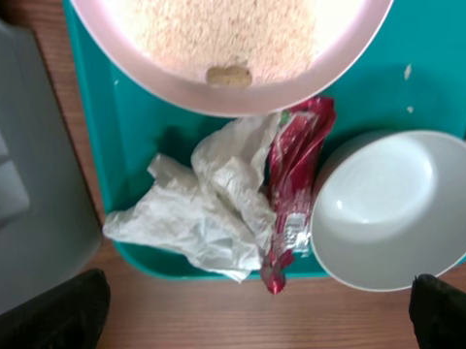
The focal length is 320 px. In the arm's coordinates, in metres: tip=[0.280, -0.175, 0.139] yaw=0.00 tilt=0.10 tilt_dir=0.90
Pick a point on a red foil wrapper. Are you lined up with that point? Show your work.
Red foil wrapper: at (309, 119)
Spot straight below the gripper: (249, 166)
Error right in the image: about 0.040 m
Error up in the image: about 0.023 m
Image right, in the arm's axes = (cos(yaw), sin(yaw)) = (cos(0.00), sin(0.00)) = (1.000, 0.000)
Image up, in the arm's axes = (-sin(yaw), cos(yaw)) = (0.000, 1.000)
Move = error right * image right + error up * image up = 0.040 * (1.000, 0.000) + 0.023 * (0.000, 1.000) = (0.040, 0.023) m
Target = tip + move = (0.280, -0.175) + (0.040, 0.023) = (0.320, -0.152) m
Distance to move = sqrt(0.040^2 + 0.023^2) = 0.046 m
Lined up (within 0.02 m)? 0.046 >= 0.02, so no
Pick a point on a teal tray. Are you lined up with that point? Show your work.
Teal tray: at (438, 33)
Spot straight below the gripper: (249, 166)
Error right in the image: about 0.124 m
Error up in the image: about 0.078 m
Image right, in the arm's axes = (cos(yaw), sin(yaw)) = (cos(0.00), sin(0.00)) = (1.000, 0.000)
Image up, in the arm's axes = (-sin(yaw), cos(yaw)) = (0.000, 1.000)
Move = error right * image right + error up * image up = 0.124 * (1.000, 0.000) + 0.078 * (0.000, 1.000) = (0.124, 0.078) m
Target = tip + move = (0.280, -0.175) + (0.124, 0.078) = (0.404, -0.097) m
Distance to move = sqrt(0.124^2 + 0.078^2) = 0.146 m
Lined up (within 0.02 m)? 0.146 >= 0.02, so no
